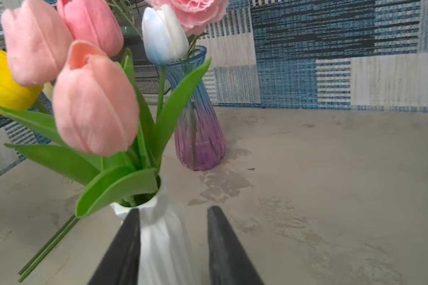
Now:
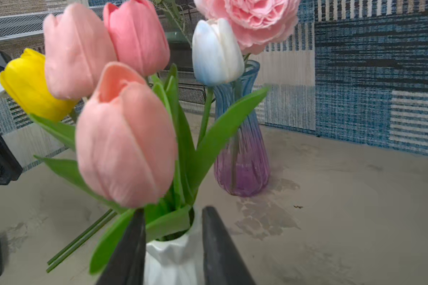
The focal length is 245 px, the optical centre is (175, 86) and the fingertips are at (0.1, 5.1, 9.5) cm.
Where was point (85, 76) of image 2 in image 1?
[49, 61]
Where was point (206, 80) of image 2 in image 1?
[157, 60]
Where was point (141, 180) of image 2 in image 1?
[113, 127]
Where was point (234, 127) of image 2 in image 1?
[187, 98]
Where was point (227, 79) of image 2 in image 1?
[176, 56]
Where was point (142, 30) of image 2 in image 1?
[96, 18]
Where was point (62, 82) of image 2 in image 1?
[27, 69]
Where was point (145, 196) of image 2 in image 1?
[116, 143]
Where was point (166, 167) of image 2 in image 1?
[131, 118]
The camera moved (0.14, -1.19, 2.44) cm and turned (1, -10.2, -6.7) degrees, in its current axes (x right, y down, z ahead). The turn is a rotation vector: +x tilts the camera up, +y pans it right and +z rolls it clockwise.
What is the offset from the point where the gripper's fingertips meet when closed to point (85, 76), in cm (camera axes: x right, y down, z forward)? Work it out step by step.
Same point in image 1: (49, 61)
Lens distortion: small
With the camera's turn undone = (49, 61) rotated by (-1, 10.2, 6.7) degrees = (103, 56)
Disparity in y = 56 - 76 = -20 px
Pixels from centre = 56 - 86 = -30 px
Depth = (focal length × move down - pixels from centre × move ahead) / disparity = (245 × (-1.19) - (-30) × 2.44) / (-20) = (-291.55 - (-73.2)) / (-20) = -218.35 / (-20) = 10.9 cm
Right of the camera = (x - centre x) × depth / focal length = (85 - 175) × 10.9 / 245 = -4.0 cm
Down from the camera = (y - centre y) × depth / focal length = (76 - 86) × 10.9 / 245 = -0.4 cm
Offset = (right, down, depth) - fingertips = (-4.0, -0.4, 10.9) - (0.1, 5.1, 9.5) = (-4.1, -5.5, 1.4) cm
Would closing now pinch that exact spot? no
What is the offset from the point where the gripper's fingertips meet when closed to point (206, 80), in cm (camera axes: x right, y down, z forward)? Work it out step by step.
Same point in image 1: (157, 60)
Lens distortion: small
With the camera's turn undone = (157, 60) rotated by (-1, 10.2, 6.7) degrees = (204, 65)
Disparity in y = 65 - 80 = -15 px
Pixels from centre = 65 - 86 = -21 px
Depth = (focal length × move down - pixels from centre × move ahead) / disparity = (245 × (-1.19) - (-21) × 2.44) / (-15) = (-291.55 - (-51.24)) / (-15) = -240.31 / (-15) = 16.0 cm
Right of the camera = (x - centre x) × depth / focal length = (206 - 175) × 16.0 / 245 = 2.0 cm
Down from the camera = (y - centre y) × depth / focal length = (80 - 86) × 16.0 / 245 = -0.4 cm
Offset = (right, down, depth) - fingertips = (2.0, -0.4, 16.0) - (0.1, 5.1, 9.5) = (1.9, -5.5, 6.5) cm
Would closing now pinch that exact spot? no
